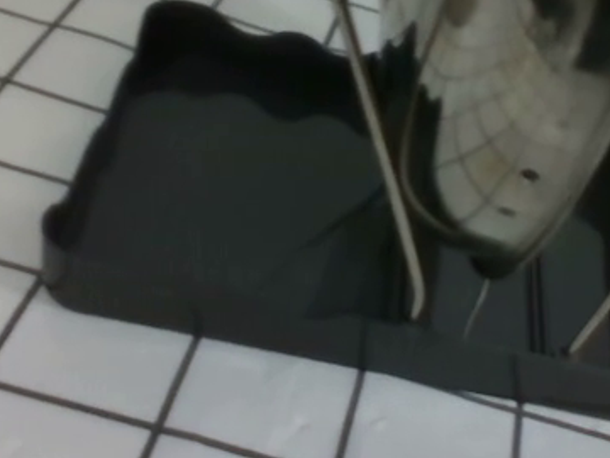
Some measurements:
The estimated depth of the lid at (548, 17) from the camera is 7 inches.
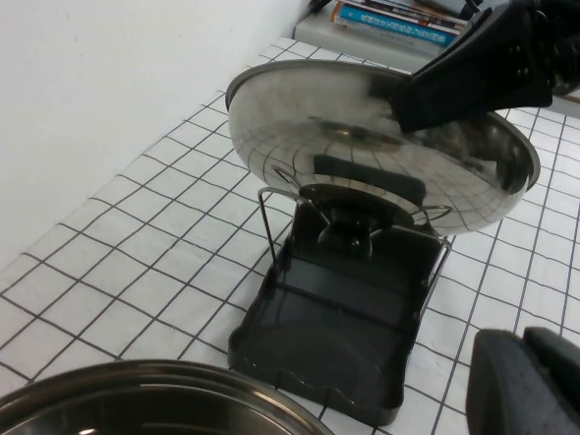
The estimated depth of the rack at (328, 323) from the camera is 22 inches.
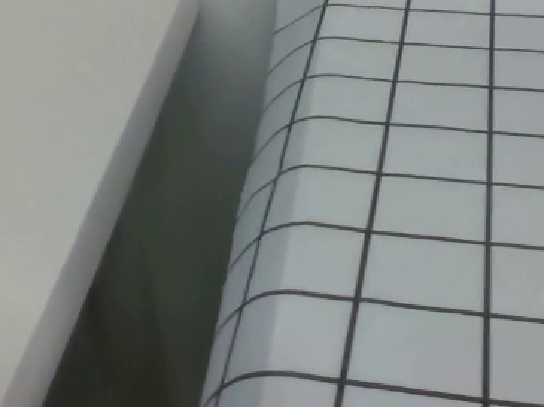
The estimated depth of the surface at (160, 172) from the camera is 27 inches.
